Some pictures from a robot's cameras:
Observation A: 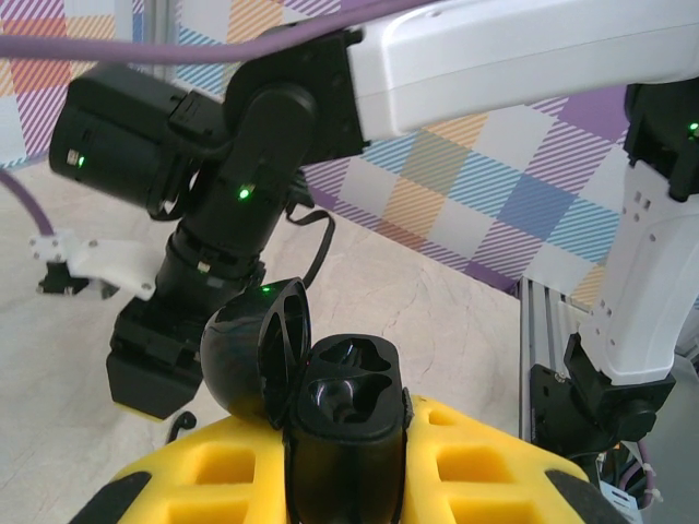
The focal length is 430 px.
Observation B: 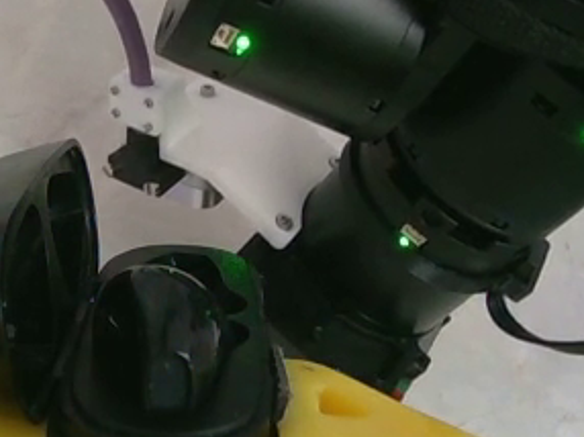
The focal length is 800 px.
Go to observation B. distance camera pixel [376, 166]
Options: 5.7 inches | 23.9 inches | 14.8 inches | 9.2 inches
9.2 inches
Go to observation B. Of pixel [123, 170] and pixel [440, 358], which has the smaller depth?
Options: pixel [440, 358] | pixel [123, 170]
pixel [123, 170]
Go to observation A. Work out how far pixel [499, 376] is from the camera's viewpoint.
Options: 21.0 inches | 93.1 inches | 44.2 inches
21.0 inches
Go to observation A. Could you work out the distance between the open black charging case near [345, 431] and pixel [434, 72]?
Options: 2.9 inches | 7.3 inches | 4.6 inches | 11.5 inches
7.3 inches
